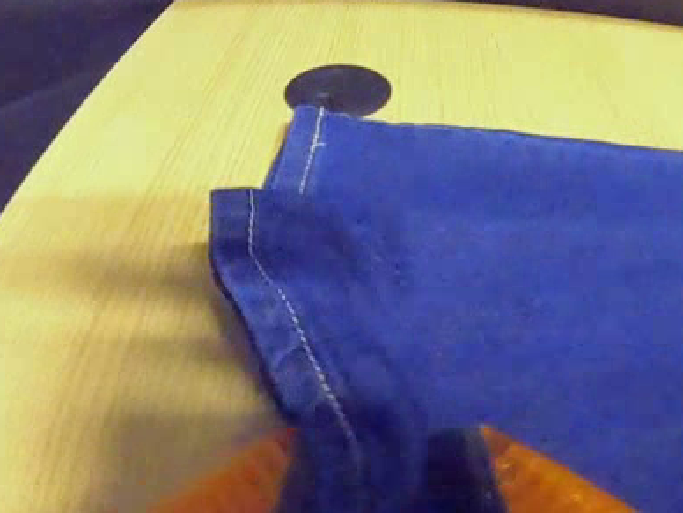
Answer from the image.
depth of the spot at <618, 263>: 20 cm
lens-to-spot at <233, 166> distance: 26 cm
spatial distance the spot at <233, 166> to the spot at <280, 185>: 4 cm
